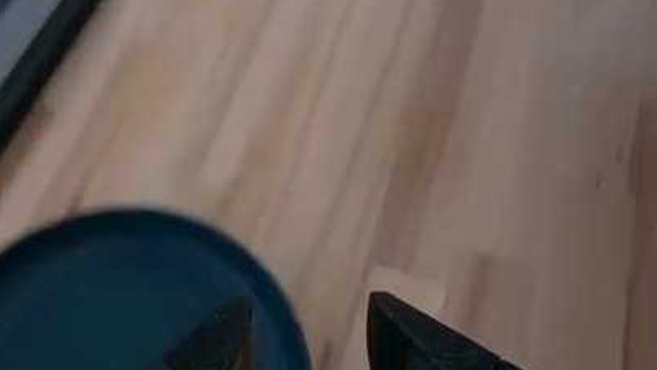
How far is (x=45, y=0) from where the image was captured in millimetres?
418

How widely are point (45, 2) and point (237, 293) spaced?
0.30 meters

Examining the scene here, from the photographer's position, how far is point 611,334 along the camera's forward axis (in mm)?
293

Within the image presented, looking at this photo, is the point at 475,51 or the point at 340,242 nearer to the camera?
the point at 340,242

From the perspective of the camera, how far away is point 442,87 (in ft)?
1.23

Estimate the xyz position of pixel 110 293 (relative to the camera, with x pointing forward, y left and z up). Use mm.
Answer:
(276, 119, -59)

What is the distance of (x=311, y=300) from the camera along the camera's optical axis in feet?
0.97

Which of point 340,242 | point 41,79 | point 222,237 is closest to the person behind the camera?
point 222,237

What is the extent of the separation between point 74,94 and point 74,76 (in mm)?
17

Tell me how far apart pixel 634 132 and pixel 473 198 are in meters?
0.12

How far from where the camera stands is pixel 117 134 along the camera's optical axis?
13.76 inches

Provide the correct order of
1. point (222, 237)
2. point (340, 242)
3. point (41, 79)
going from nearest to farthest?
point (222, 237)
point (340, 242)
point (41, 79)

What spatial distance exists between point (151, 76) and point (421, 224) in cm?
21.4

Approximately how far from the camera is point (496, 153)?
349 mm

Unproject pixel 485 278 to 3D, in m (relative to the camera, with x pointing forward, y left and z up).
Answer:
(0.306, -0.087, -0.053)

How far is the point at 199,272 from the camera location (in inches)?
10.98

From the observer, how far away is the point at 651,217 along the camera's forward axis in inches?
12.97

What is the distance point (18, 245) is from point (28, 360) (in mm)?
61

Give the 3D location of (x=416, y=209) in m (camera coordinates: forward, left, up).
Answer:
(0.327, -0.052, -0.015)

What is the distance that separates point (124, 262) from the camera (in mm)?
282

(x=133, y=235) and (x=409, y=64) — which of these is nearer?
(x=133, y=235)

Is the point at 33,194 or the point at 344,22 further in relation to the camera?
the point at 344,22

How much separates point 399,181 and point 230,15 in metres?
0.19
